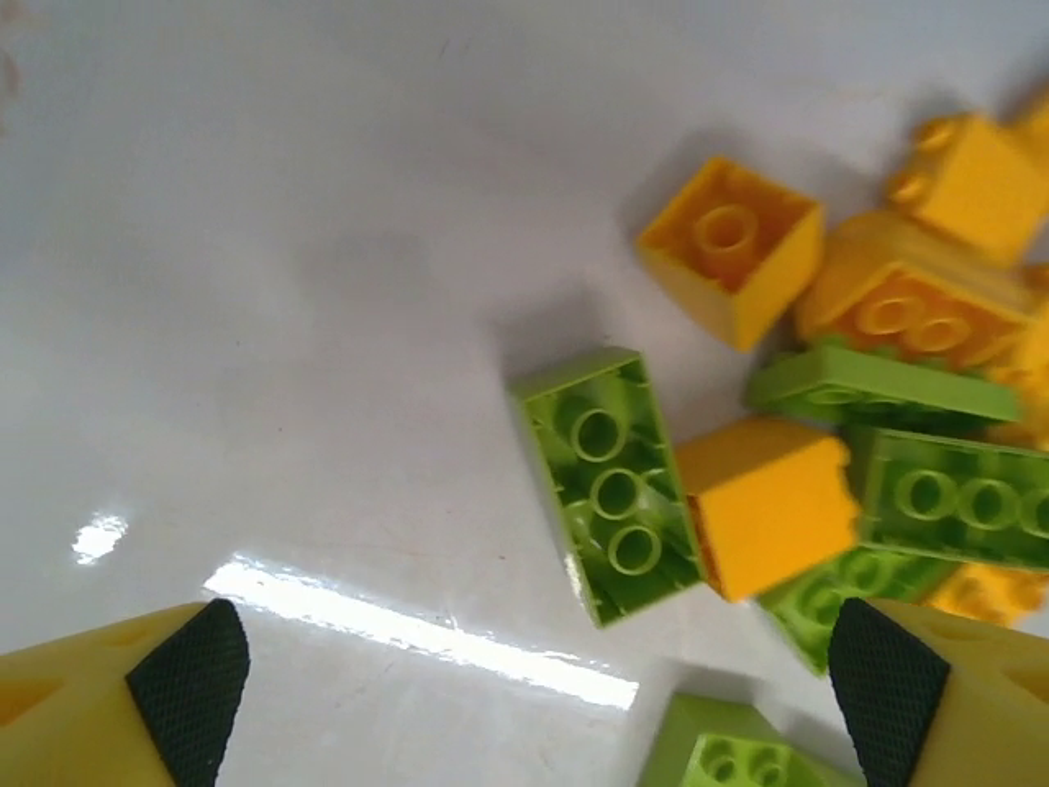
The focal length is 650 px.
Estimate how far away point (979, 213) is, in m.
0.18
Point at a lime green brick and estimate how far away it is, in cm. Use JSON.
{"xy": [712, 745], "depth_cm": 18.2}
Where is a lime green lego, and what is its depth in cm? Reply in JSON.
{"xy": [807, 602], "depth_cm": 19.0}
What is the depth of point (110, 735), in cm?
6.6
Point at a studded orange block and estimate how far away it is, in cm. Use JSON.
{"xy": [771, 500], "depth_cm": 15.8}
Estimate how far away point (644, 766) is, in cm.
20.0
